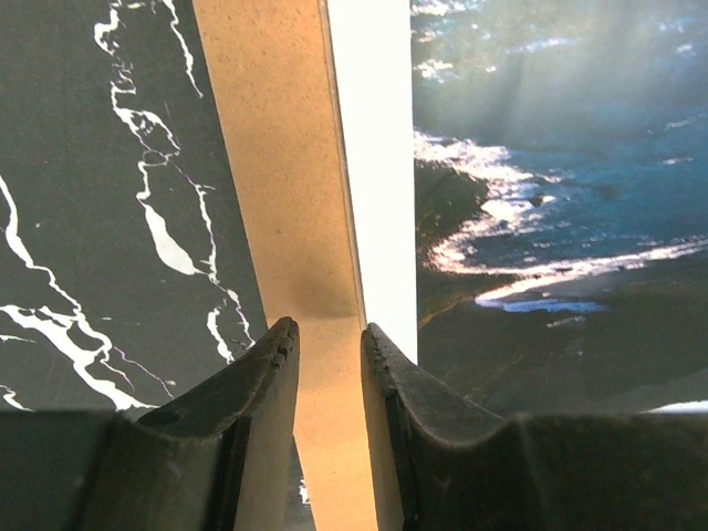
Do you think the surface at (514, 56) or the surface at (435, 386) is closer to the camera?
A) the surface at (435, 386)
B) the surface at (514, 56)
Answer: A) the surface at (435, 386)
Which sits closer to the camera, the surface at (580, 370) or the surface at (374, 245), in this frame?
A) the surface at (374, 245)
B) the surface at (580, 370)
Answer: A) the surface at (374, 245)
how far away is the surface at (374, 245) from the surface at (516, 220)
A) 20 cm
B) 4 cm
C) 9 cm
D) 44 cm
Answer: B) 4 cm
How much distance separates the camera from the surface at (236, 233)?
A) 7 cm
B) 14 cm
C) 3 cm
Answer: B) 14 cm
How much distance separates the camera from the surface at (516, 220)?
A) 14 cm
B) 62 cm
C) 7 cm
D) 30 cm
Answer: A) 14 cm
